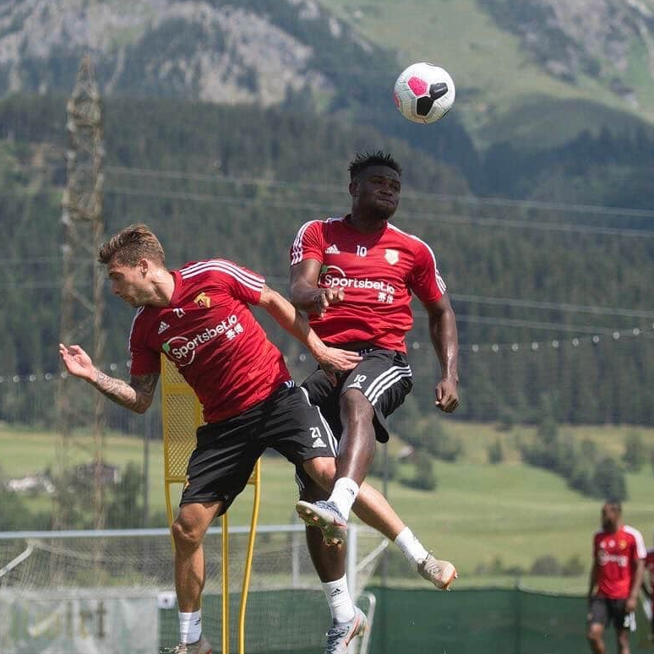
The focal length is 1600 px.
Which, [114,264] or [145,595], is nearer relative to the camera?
[114,264]

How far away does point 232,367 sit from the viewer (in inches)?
314

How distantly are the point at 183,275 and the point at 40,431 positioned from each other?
2051 centimetres

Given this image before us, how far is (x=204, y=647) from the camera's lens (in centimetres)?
807

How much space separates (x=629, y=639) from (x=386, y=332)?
1271 centimetres

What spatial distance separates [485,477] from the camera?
30903 millimetres

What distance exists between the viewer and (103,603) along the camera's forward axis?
67.2 feet

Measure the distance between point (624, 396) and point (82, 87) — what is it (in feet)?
61.7

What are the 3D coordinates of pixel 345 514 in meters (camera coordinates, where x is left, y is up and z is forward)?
(-0.09, -0.89, 7.60)

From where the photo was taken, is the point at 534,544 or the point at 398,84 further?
the point at 534,544

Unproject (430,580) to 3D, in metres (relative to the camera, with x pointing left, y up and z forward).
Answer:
(-0.52, -1.28, 8.07)

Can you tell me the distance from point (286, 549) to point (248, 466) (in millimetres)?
15158

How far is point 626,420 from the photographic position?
86.1 ft

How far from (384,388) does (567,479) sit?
2182cm

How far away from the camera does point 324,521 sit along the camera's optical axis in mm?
7472

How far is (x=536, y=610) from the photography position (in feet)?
67.1

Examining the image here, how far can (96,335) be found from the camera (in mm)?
35377

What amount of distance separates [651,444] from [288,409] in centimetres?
1705

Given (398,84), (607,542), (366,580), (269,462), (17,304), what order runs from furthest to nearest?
1. (17,304)
2. (269,462)
3. (366,580)
4. (607,542)
5. (398,84)

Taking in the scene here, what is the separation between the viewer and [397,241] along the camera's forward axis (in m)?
8.56

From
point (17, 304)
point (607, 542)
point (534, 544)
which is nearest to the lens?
point (607, 542)

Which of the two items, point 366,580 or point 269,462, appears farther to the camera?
point 269,462

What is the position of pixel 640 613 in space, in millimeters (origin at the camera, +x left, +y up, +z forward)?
(-3960, -3618, 20112)
